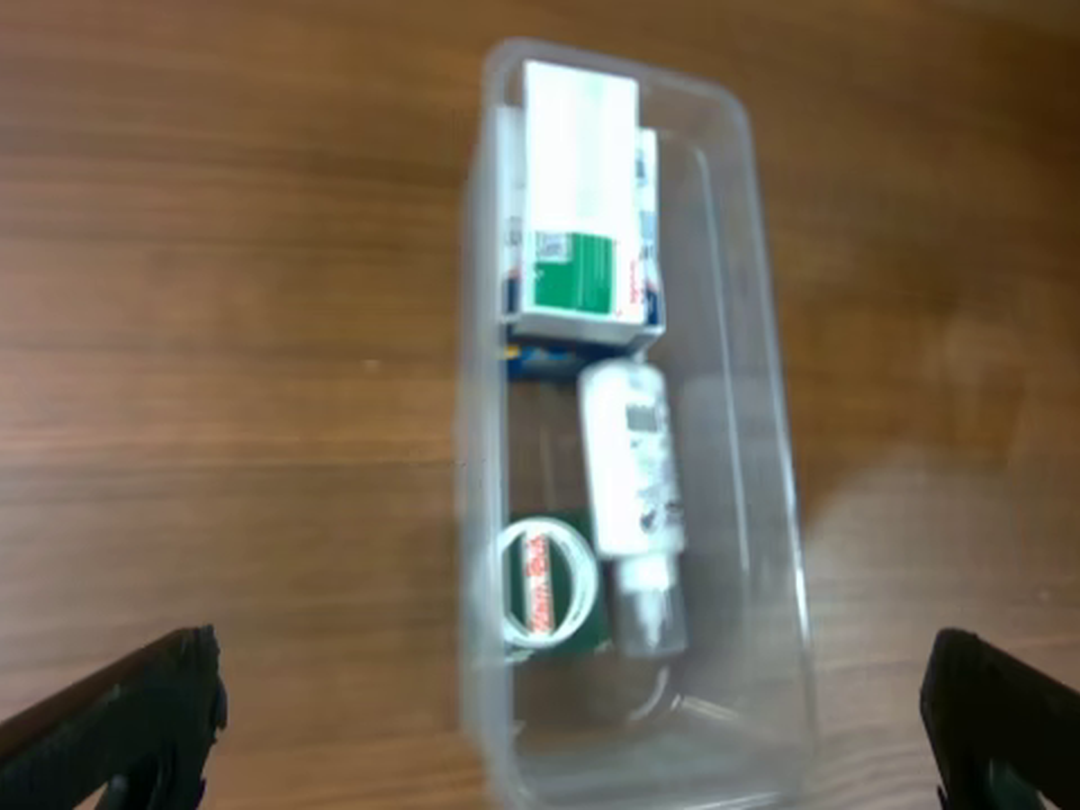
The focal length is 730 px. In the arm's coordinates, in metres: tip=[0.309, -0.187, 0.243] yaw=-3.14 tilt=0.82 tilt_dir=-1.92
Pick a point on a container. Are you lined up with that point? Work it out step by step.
Container: at (604, 730)
Where the gripper would land if lowered straight down: (371, 640)
Offset right in the image ≈ 0.113 m
Offset up in the image ≈ -0.042 m
Image right, in the arm's axes = (cos(yaw), sin(yaw)) = (cos(-3.14), sin(-3.14)) = (-1.000, -0.002)
Image up, in the arm's axes = (-sin(yaw), cos(yaw)) = (0.002, -1.000)
Move = offset right * image right + offset up * image up = 0.113 * (-1.000, -0.002) + (-0.042) * (0.002, -1.000) = (-0.113, 0.042) m
Target = tip + move = (0.309, -0.187) + (-0.113, 0.042) = (0.196, -0.145) m
Length of the move = sqrt((-0.113)^2 + 0.042^2) = 0.121 m
Lined up (within 0.02 m)? 0.121 >= 0.02, so no
